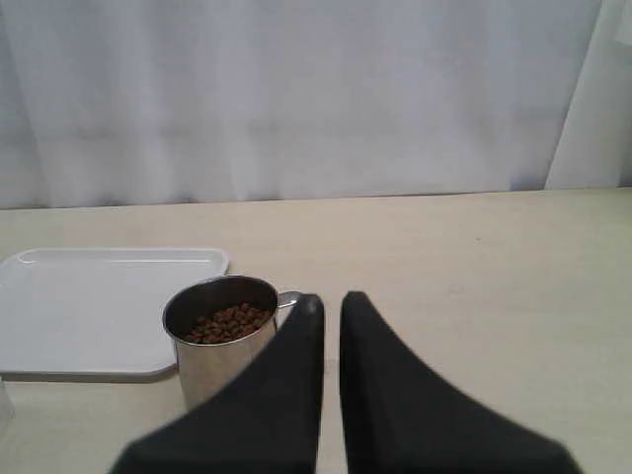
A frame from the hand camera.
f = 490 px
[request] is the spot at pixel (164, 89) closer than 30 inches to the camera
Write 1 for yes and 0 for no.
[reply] 1
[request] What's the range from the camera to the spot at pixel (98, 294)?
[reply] Its depth is about 20.4 inches.
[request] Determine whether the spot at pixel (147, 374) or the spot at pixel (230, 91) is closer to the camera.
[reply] The spot at pixel (147, 374) is closer.
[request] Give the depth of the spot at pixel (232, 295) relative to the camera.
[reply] 16.6 inches or so.
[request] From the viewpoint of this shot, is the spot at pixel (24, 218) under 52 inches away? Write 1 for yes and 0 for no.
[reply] 1
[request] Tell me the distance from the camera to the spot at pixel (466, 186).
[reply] The camera is 28.3 inches from the spot at pixel (466, 186).
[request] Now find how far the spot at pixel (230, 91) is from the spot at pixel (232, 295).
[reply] roughly 12.9 inches
